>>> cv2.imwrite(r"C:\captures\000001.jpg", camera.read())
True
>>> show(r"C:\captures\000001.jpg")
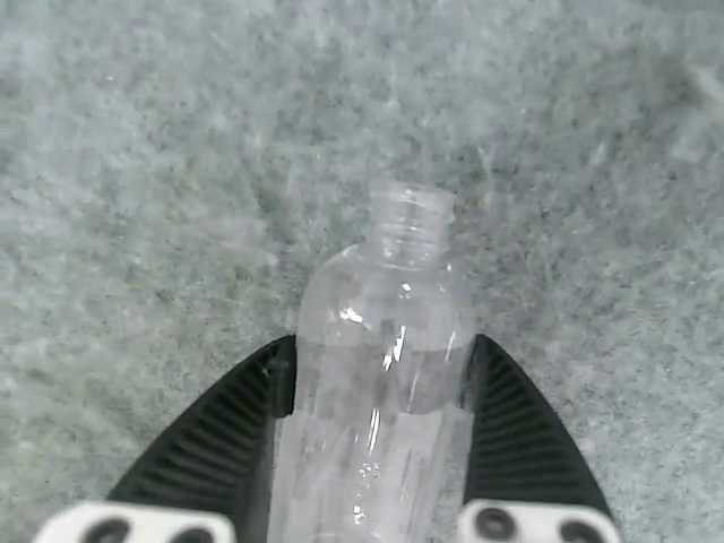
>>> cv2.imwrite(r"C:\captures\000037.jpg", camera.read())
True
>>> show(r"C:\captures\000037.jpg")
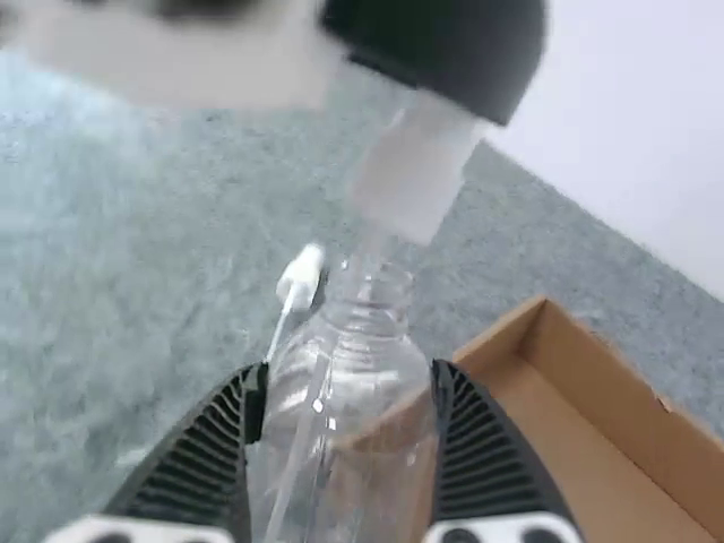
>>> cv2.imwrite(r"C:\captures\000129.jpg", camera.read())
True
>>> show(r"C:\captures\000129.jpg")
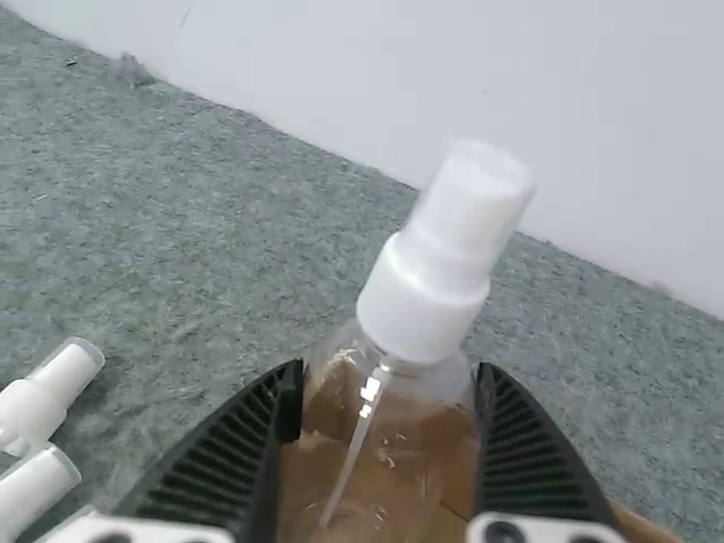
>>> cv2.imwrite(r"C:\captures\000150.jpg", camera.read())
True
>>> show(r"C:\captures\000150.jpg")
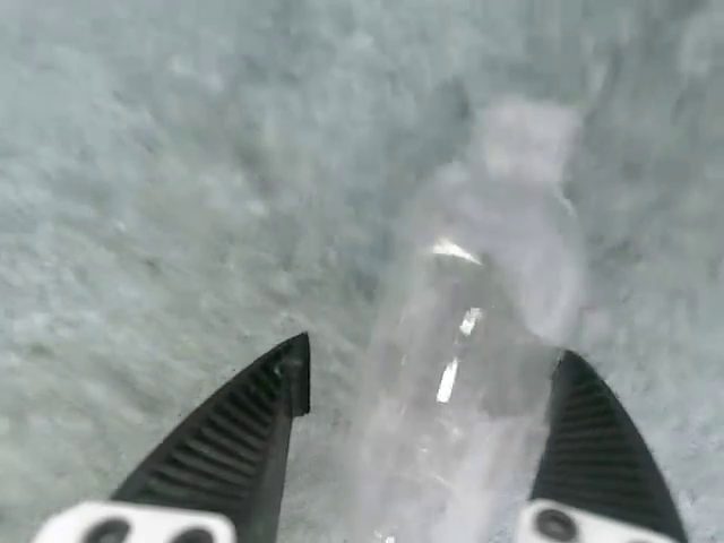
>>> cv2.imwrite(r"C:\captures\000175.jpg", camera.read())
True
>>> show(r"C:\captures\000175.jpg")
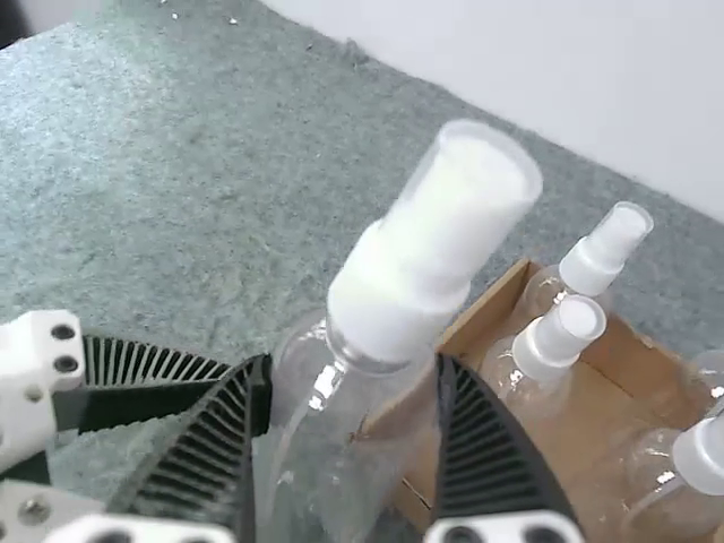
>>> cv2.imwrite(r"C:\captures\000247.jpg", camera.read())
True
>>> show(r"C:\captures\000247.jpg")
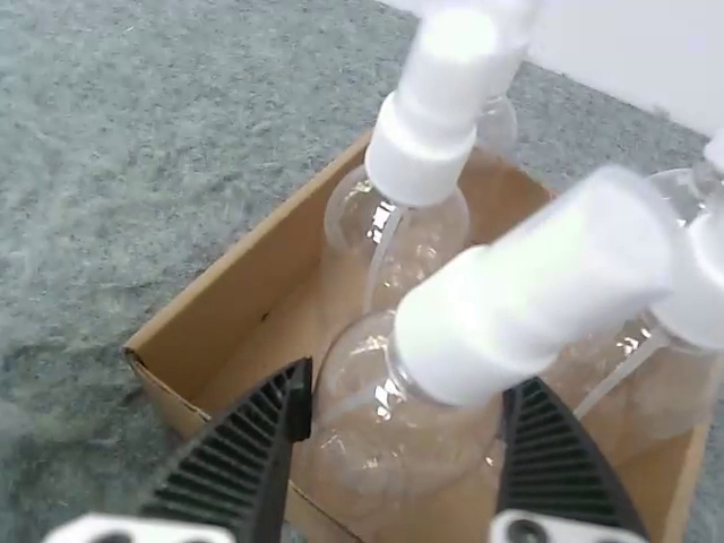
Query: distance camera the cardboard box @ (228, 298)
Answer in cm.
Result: 18.5 centimetres
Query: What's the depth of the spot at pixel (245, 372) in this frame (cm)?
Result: 20.9 centimetres
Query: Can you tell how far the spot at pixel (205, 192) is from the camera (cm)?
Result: 26.9 centimetres
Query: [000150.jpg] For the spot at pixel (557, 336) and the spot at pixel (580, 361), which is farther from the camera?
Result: the spot at pixel (557, 336)
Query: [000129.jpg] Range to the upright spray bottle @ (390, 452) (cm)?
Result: 11.7 centimetres
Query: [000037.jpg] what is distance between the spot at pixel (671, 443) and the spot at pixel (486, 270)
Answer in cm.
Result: 16.8 centimetres
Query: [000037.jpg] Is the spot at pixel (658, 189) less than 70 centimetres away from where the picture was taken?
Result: yes
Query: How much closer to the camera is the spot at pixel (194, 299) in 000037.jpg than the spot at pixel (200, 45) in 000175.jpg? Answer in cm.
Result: 26.6 centimetres
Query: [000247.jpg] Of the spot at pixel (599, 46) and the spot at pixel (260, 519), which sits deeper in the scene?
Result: the spot at pixel (599, 46)
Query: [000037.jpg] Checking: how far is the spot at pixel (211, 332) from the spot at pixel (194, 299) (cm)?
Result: 2.7 centimetres
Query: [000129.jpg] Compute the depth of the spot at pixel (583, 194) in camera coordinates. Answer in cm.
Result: 33.7 centimetres
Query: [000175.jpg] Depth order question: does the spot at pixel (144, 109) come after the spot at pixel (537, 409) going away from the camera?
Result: yes
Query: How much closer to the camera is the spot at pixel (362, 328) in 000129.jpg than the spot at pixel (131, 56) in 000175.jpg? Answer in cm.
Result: 45.8 centimetres
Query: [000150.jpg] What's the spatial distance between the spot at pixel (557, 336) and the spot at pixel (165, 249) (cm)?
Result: 10.6 centimetres
